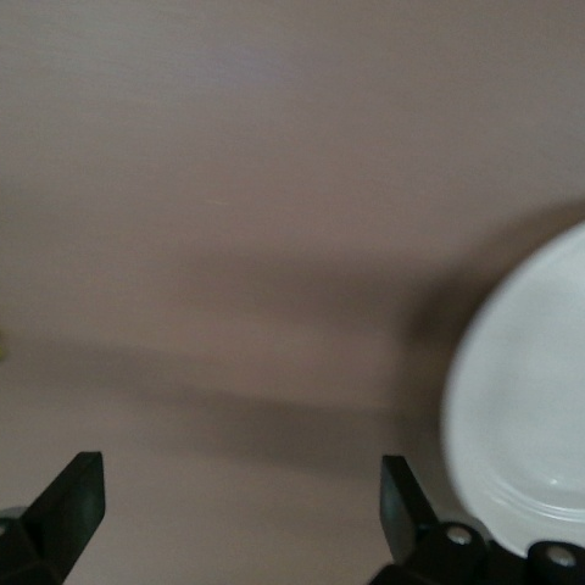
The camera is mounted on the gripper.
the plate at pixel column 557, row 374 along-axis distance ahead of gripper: 7.4cm.
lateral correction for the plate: Right.
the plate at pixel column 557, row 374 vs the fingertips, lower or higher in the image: Higher.
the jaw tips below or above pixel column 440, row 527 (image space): Above.
